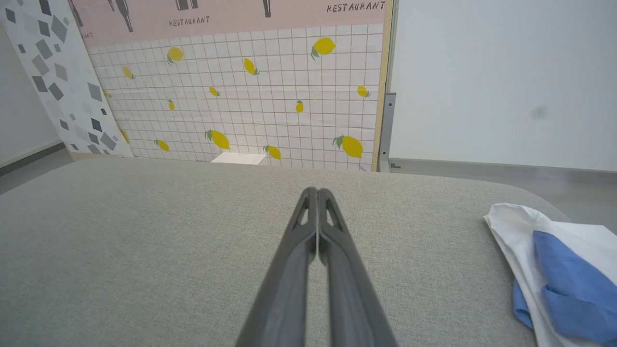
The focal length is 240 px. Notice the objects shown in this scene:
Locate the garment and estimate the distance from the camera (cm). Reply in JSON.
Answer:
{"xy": [520, 241], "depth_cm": 24.1}

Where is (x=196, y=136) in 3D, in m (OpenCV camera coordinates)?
(-0.528, -0.173, 1.118)

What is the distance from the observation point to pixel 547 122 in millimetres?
865

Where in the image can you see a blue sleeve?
(573,285)

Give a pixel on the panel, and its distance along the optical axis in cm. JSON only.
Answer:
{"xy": [250, 106], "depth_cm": 97.0}

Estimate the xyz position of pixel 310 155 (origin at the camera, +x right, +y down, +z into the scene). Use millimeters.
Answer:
(9, -72, 1012)

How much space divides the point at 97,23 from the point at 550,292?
4.936ft

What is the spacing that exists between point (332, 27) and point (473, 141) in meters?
0.722

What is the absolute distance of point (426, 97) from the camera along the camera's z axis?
0.927 metres

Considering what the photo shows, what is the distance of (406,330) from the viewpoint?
0.199 metres

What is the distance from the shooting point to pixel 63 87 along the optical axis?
1166mm

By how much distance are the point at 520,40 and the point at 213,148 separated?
1.262 metres

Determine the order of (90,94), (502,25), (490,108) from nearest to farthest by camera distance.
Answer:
1. (502,25)
2. (490,108)
3. (90,94)

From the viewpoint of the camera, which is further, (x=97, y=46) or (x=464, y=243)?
(x=97, y=46)

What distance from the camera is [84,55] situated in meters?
1.033

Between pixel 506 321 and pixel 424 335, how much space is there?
76 millimetres

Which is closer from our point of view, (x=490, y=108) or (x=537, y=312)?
(x=537, y=312)

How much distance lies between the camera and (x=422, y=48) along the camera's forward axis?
848 mm

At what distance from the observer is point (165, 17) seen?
2.857 ft

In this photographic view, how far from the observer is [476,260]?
0.255 metres
